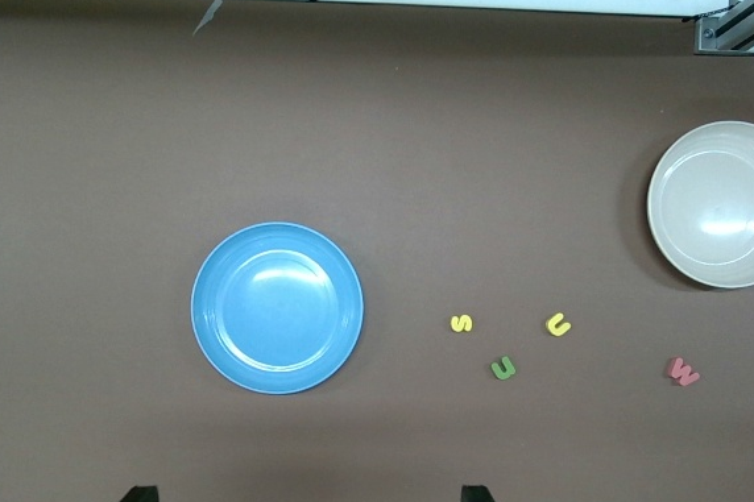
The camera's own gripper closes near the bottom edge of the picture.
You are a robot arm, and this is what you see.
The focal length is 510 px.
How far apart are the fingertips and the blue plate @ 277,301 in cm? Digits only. 44.9
